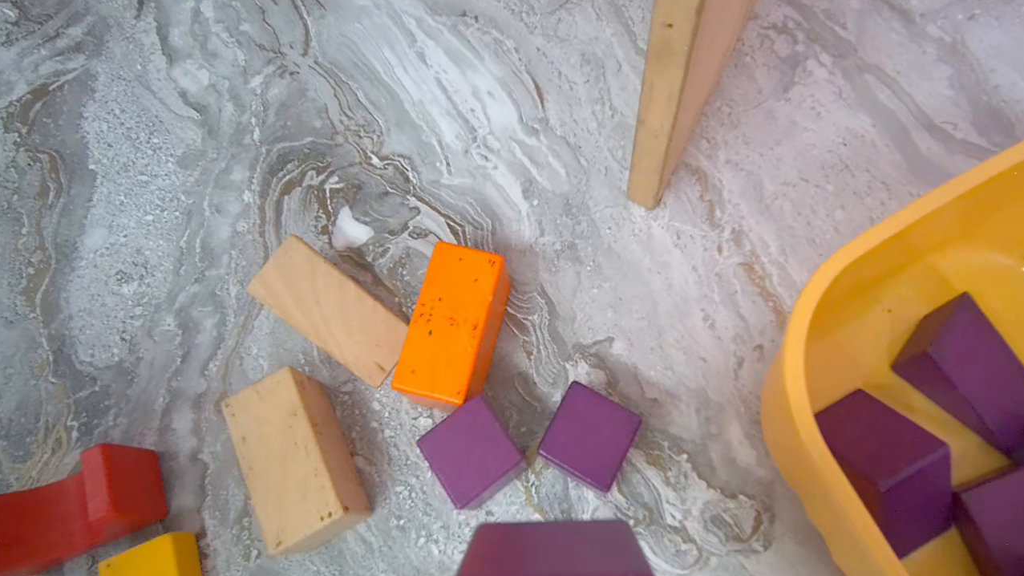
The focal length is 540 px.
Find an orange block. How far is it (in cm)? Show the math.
Position in the image: (460, 310)
Opposite edges: (430, 406), (480, 251)
Span in the image = sqrt((480 - 430)**2 + (406 - 251)**2) = 163 px
Real span ~ 6.1 cm
Depth = focal length * real span / span in the image = 540 * 6.1 / 163 = 20.2 cm
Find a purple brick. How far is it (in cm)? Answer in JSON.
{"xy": [893, 456], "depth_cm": 18.8}
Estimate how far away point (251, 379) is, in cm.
24.0
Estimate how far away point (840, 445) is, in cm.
19.8
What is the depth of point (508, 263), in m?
0.249
